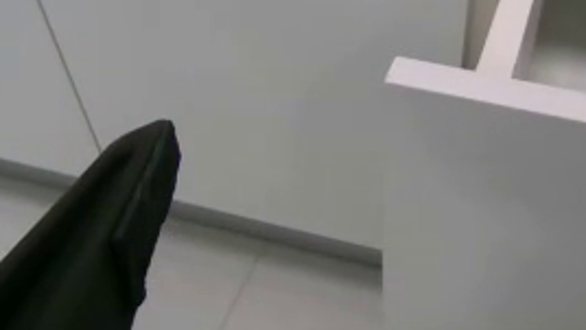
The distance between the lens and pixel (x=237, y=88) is 25.2 in.
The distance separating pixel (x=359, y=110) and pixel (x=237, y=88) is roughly 4.4 in.
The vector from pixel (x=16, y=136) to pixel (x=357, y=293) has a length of 15.7 in.
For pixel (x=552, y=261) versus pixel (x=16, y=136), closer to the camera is pixel (x=552, y=261).
